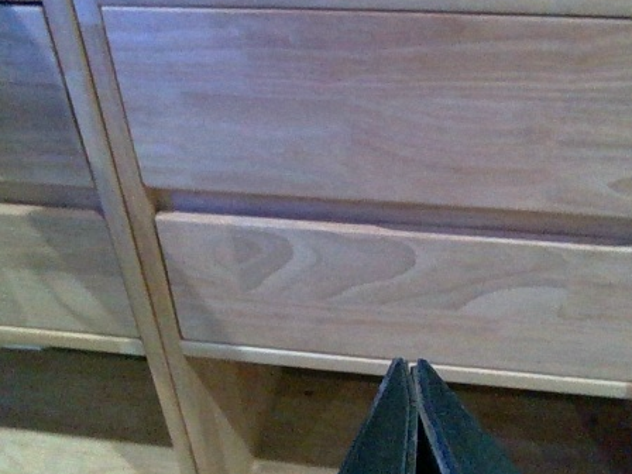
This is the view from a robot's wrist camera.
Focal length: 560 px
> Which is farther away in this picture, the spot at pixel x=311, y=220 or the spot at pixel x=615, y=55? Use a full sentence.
Measured from the camera, the farther of the spot at pixel x=311, y=220 and the spot at pixel x=615, y=55 is the spot at pixel x=311, y=220.
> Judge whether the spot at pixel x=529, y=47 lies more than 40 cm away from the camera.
No
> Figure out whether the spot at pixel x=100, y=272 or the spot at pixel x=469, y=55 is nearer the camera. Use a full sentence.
Between the spot at pixel x=469, y=55 and the spot at pixel x=100, y=272, the one closer to the camera is the spot at pixel x=469, y=55.
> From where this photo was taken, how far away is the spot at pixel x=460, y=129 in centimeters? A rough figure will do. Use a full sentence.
Looking through the camera, the spot at pixel x=460, y=129 is about 36 cm away.
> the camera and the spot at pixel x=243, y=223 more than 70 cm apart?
No
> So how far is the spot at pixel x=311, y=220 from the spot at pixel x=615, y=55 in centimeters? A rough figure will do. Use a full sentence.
Going straight from the spot at pixel x=311, y=220 to the spot at pixel x=615, y=55 covers 23 cm.
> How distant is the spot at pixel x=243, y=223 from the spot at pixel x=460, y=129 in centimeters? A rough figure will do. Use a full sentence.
From the spot at pixel x=460, y=129 to the spot at pixel x=243, y=223 it is 18 cm.
